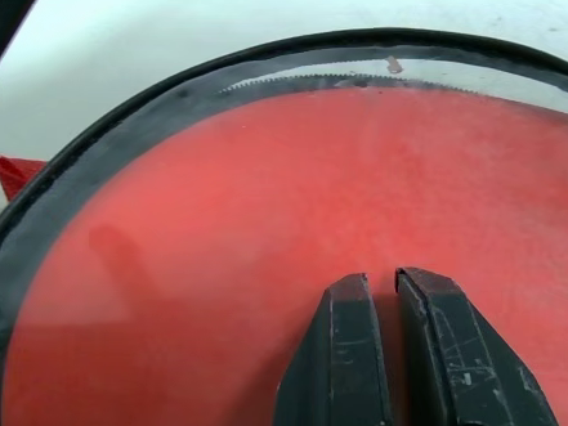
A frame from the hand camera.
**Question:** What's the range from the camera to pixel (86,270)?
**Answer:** 0.118 m

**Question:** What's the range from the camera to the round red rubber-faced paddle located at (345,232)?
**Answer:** 0.117 m

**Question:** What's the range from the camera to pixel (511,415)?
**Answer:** 0.059 m

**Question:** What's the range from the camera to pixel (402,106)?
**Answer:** 0.143 m

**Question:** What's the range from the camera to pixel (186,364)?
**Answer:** 0.101 m

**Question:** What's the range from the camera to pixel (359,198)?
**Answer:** 0.123 m

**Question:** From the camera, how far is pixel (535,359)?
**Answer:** 0.093 m

